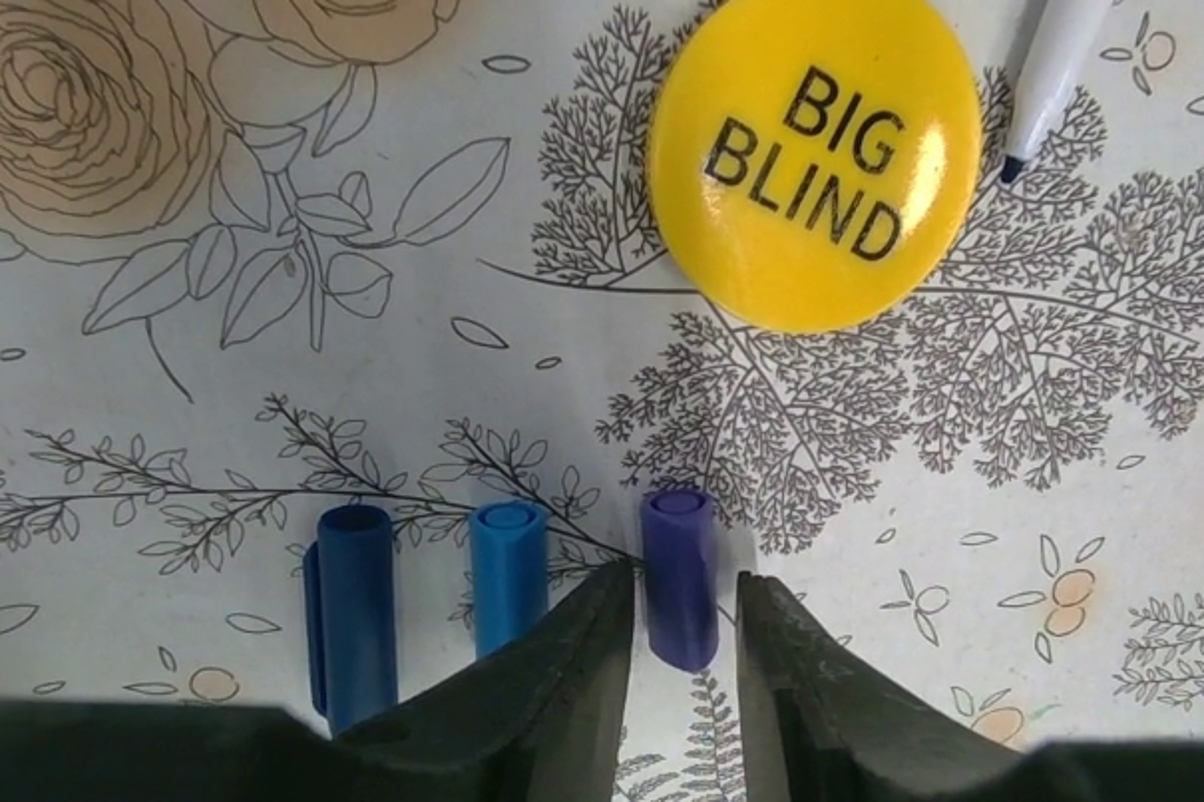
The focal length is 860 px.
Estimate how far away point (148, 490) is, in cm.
12.8
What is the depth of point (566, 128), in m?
0.12
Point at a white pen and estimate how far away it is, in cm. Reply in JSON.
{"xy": [1033, 104], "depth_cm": 12.4}
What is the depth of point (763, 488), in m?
0.15
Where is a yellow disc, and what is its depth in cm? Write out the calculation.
Position in the image: (816, 138)
Opposite edges: (649, 166), (978, 166)
Span in pixels = 978 - 649 = 329 px
True span ≈ 4.9 cm
Distance from the camera = focal length * true span / span in pixels = 860 * 4.9 / 329 = 12.8 cm
